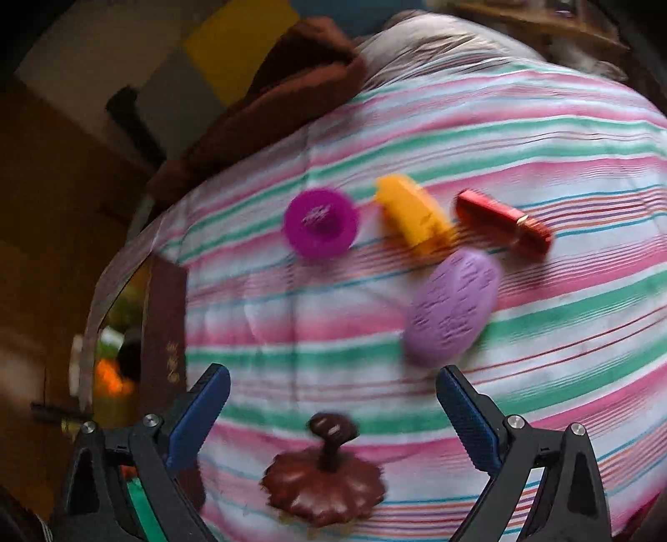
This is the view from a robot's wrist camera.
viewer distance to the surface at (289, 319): 8 in.
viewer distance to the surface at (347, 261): 8 in.
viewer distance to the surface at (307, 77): 9 in.
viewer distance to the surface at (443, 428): 5 in.
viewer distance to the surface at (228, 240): 11 in.
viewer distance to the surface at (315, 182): 9 in.
